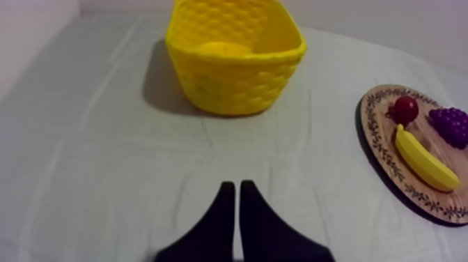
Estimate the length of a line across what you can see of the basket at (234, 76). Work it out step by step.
Actual span ≈ 17.2 cm
Edge pixels: (170, 58), (302, 58)
Apparent span = 302 - 170 = 132 px
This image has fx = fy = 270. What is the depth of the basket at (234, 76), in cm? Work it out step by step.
Distance from the camera = focal length * actual span / apparent span = 270 * 17.2 / 132 = 35.2 cm
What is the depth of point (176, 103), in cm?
41.0
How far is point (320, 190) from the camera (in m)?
0.328
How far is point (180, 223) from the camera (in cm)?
27.9
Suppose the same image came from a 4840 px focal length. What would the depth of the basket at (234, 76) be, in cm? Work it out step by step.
Distance from the camera = focal length * actual span / apparent span = 4840 * 17.2 / 132 = 630.7 cm
